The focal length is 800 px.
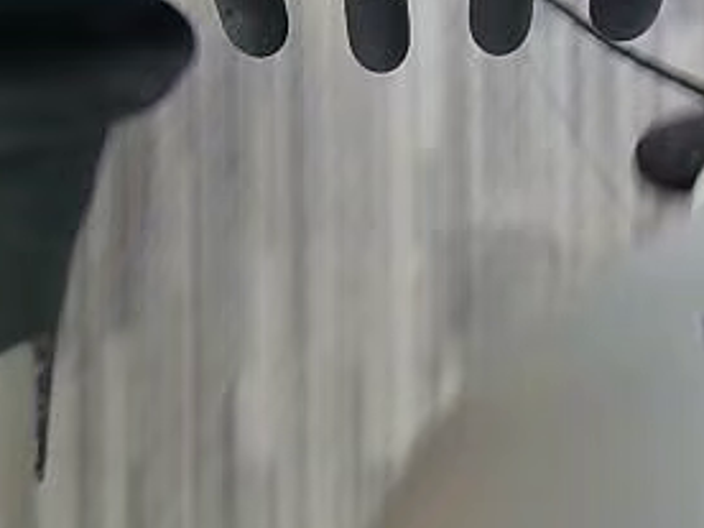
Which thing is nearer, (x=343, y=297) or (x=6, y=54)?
(x=6, y=54)

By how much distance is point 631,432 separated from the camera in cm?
18.3

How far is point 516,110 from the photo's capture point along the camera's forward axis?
2.041 feet

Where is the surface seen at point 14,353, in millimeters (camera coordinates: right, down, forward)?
(-30, 8, 72)

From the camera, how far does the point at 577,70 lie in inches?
24.22

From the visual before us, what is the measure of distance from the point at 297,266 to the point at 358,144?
4.33 inches

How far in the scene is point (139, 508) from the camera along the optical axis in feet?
2.185

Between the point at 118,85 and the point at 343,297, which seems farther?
the point at 343,297

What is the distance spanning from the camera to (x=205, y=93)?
0.655m

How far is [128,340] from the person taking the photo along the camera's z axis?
2.190 ft

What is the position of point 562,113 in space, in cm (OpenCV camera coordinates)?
(16.3, -11.7, 61.8)

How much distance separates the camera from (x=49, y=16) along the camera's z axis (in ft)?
0.174

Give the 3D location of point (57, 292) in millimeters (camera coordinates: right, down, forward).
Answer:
(-28, 3, 76)

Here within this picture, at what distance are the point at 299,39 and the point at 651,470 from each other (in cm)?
53.1

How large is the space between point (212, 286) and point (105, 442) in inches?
6.17

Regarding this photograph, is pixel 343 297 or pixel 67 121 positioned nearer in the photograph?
pixel 67 121

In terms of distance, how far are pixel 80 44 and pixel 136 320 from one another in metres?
0.634

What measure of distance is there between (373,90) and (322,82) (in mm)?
42

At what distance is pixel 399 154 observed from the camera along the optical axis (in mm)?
635

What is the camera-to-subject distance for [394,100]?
634mm

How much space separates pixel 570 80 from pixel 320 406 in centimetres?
32.2
